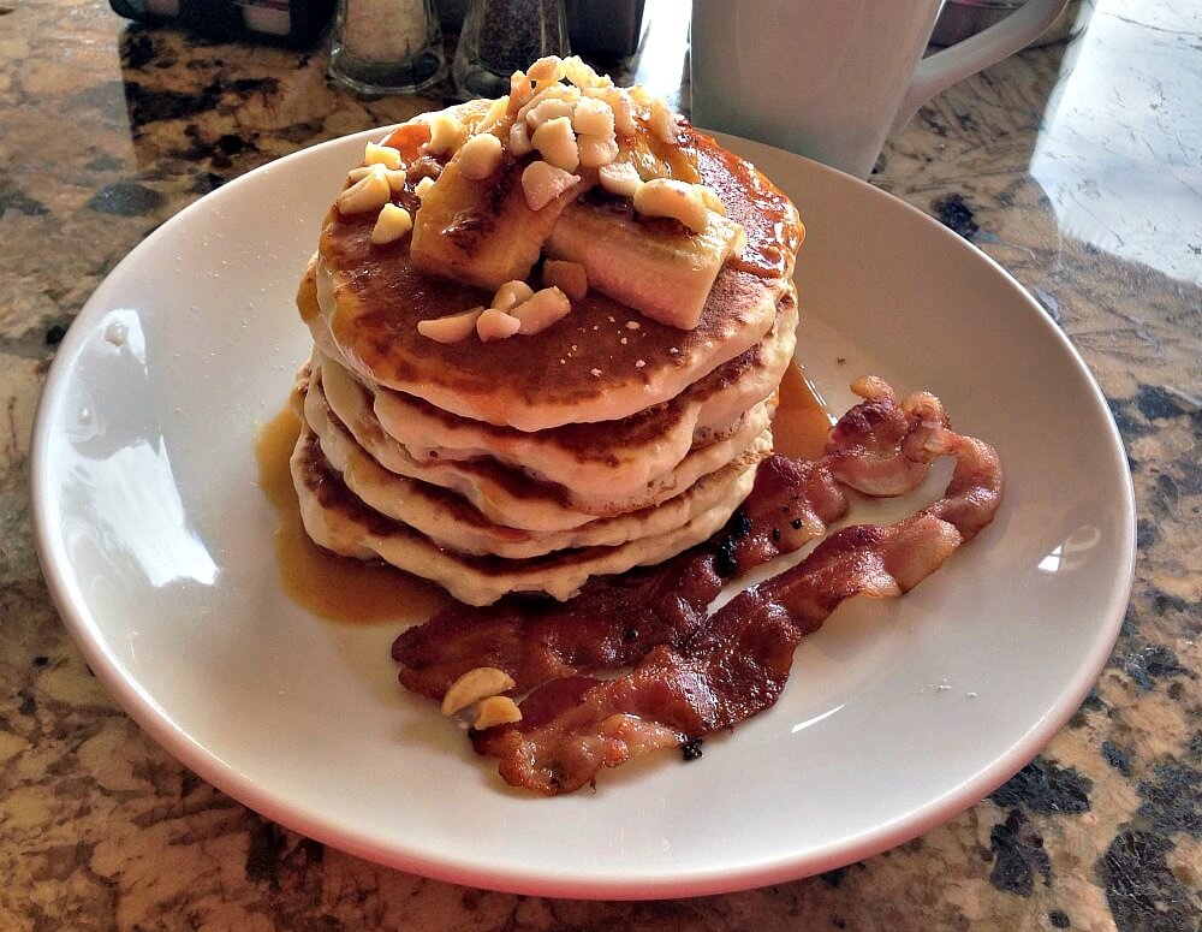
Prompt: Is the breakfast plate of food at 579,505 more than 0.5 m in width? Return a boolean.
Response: False

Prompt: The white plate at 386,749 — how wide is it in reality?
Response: 0.260 m.

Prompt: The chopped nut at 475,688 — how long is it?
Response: 0.017 m.

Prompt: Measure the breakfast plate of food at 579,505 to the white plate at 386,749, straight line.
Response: 0.074 m.

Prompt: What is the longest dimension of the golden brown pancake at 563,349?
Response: 0.106 m.

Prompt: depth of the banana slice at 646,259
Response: 0.359 m.

